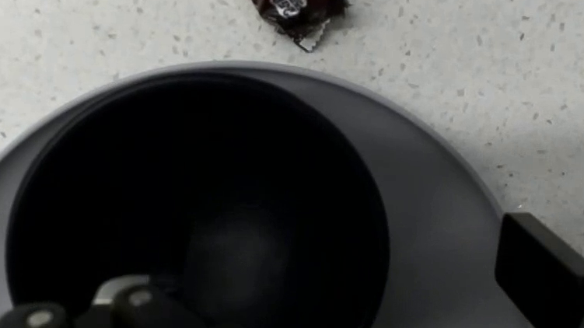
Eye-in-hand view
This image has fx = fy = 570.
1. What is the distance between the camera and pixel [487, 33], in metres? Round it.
I'd say 0.24 metres.
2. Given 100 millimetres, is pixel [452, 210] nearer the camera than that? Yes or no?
no
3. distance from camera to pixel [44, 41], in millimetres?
I'd estimate 219 millimetres.
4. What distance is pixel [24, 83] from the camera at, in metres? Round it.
Roughly 0.22 metres from the viewpoint.
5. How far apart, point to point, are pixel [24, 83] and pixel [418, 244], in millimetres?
Around 180 millimetres.
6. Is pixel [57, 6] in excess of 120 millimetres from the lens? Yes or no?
yes
